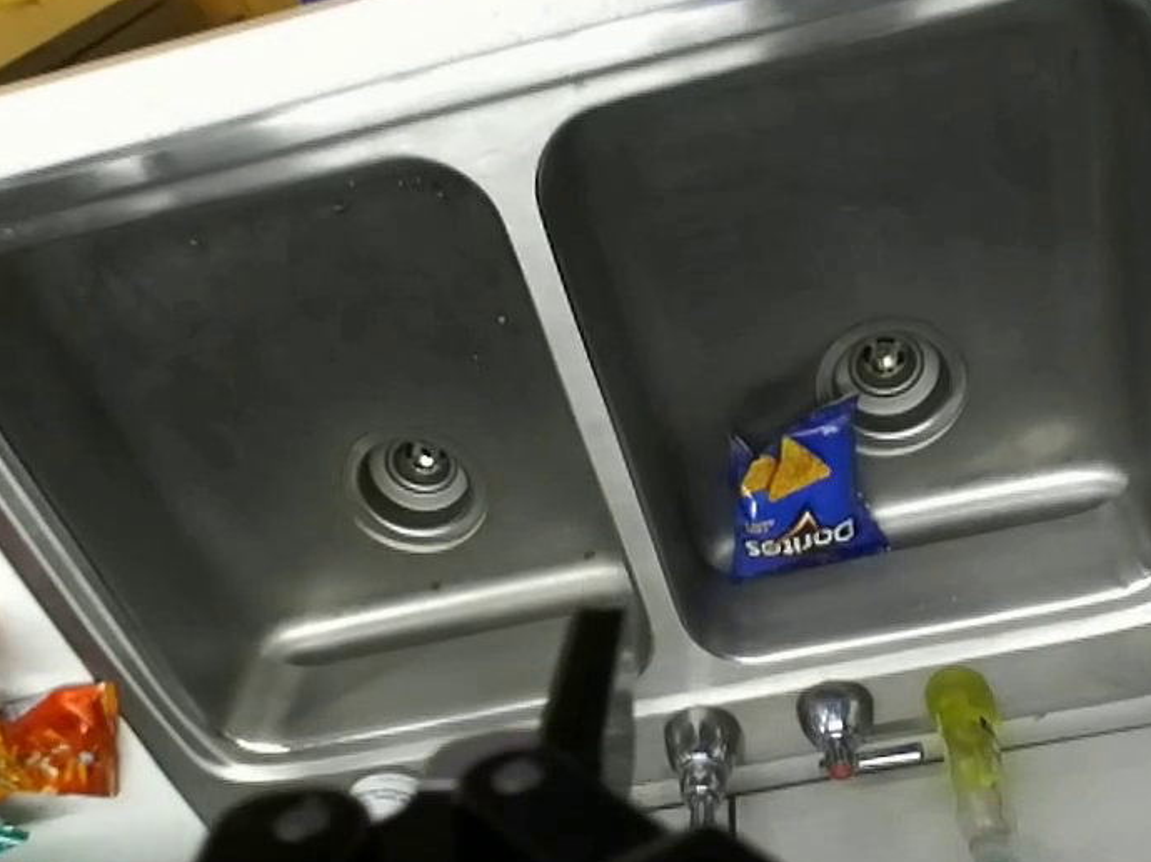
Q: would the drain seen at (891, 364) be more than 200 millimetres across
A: no
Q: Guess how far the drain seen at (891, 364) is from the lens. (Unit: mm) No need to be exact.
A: about 865 millimetres
